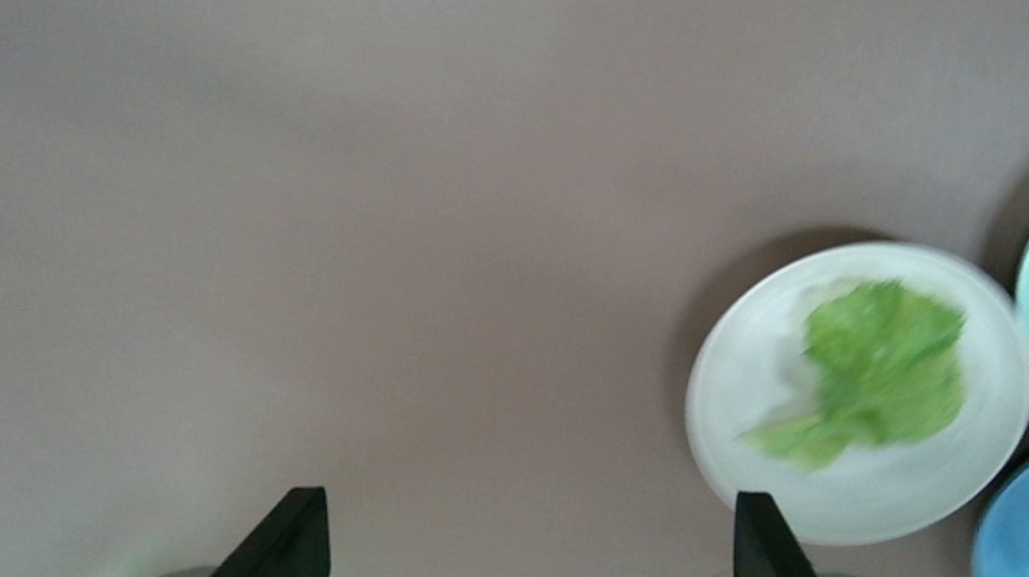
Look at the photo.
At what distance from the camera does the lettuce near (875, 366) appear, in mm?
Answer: 470 millimetres.
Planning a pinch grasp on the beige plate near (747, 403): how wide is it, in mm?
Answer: 226 millimetres.
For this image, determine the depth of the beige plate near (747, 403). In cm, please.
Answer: 49.3 centimetres.
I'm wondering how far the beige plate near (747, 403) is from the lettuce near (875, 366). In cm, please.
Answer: 9.0 centimetres.
